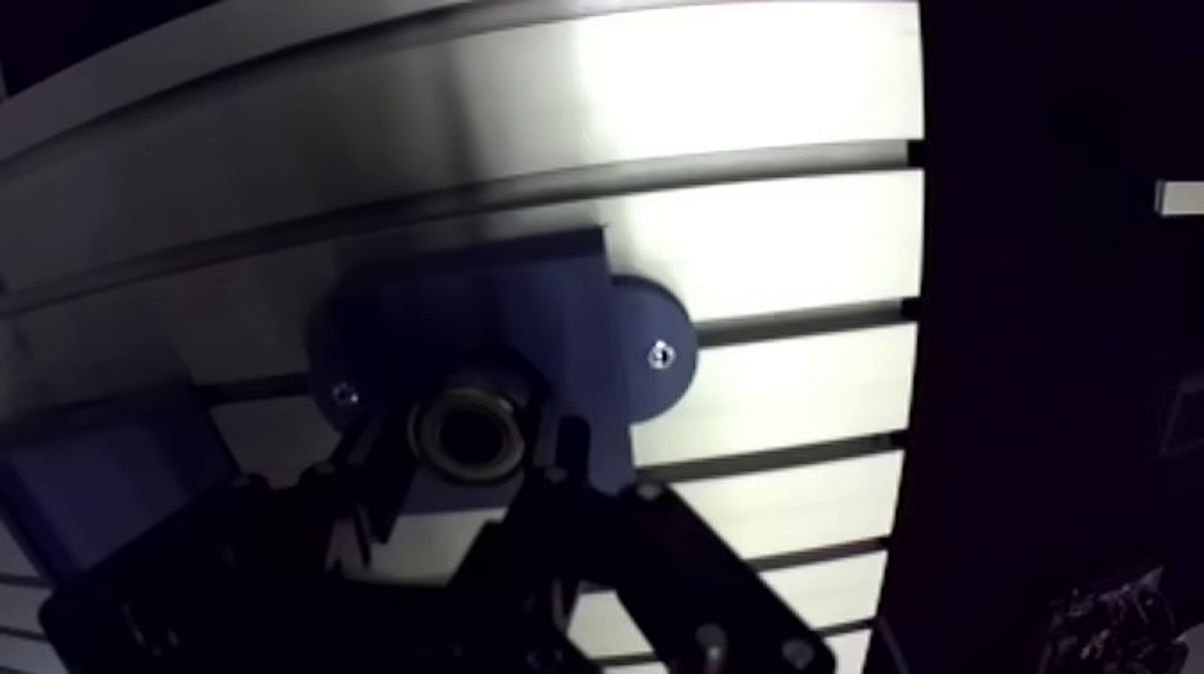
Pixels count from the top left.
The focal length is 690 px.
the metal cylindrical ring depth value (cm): 17.5
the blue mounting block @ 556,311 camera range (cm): 17.4
